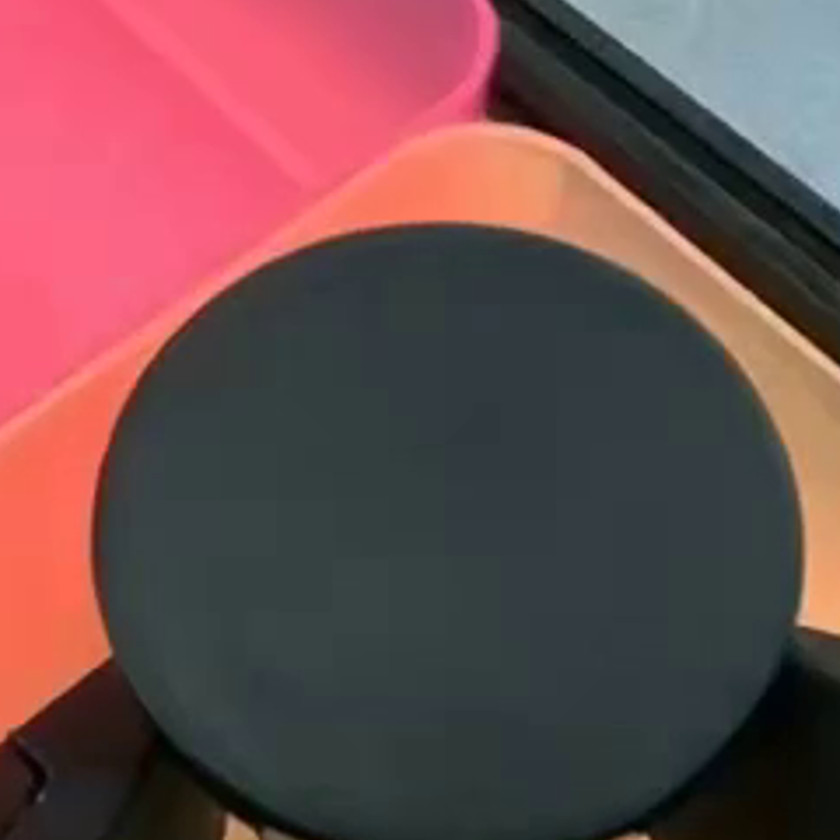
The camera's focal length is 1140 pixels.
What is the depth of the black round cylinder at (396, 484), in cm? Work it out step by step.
True span ≈ 4.6 cm
Edge pixels: (234, 284), (661, 812)
Span in the image = √((661 - 234)² + (812 - 284)²) = 679 px
Distance from the camera = focal length · true span / span in the image = 1140 · 4.6 / 679 = 7.7 cm
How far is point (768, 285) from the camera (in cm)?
20.8
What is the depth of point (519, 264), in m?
0.083
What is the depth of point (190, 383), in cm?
8.1
